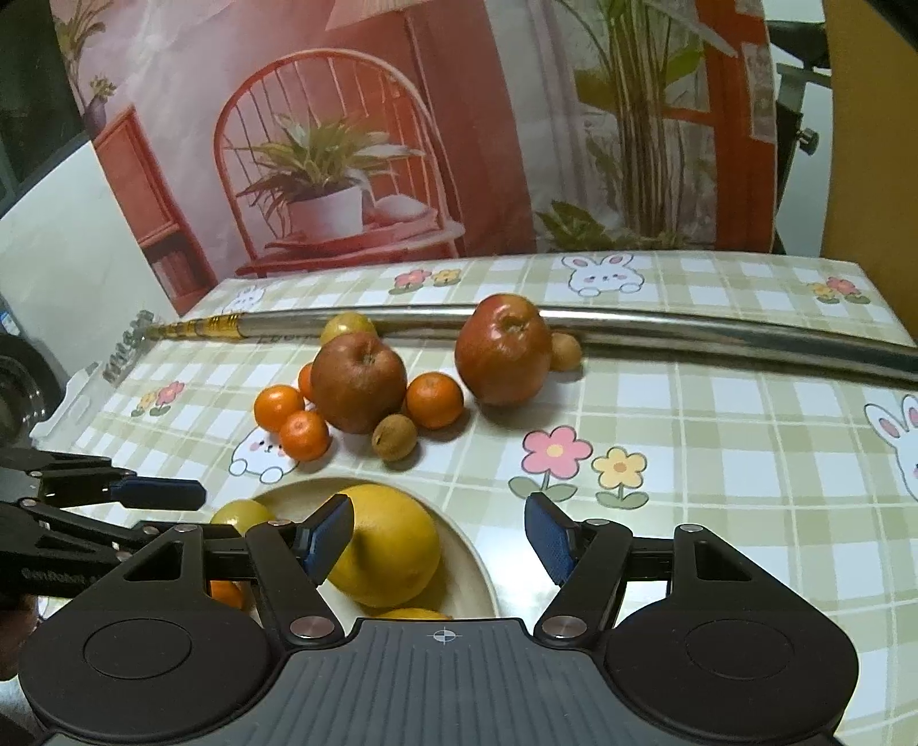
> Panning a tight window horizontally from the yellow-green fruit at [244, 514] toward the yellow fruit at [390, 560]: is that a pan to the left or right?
right
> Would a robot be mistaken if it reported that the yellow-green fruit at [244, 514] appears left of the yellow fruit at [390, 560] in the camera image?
no
